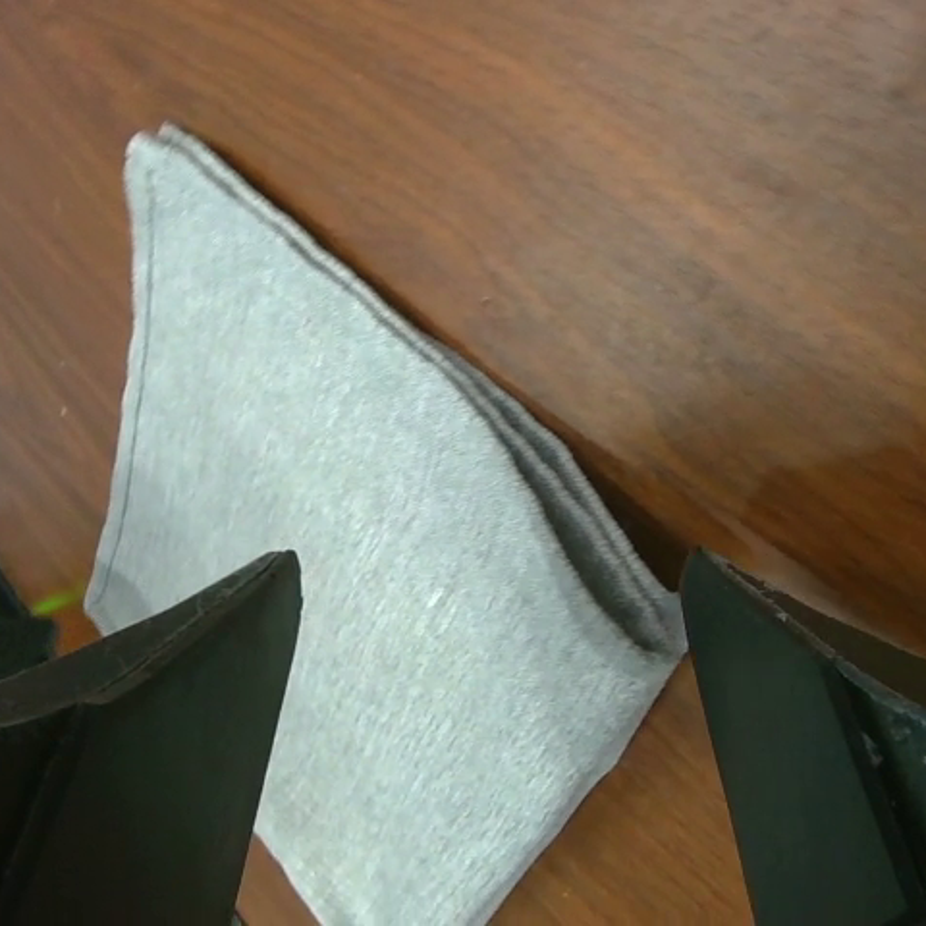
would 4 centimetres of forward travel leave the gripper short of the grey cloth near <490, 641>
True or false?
false
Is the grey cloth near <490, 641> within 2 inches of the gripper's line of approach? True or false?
false
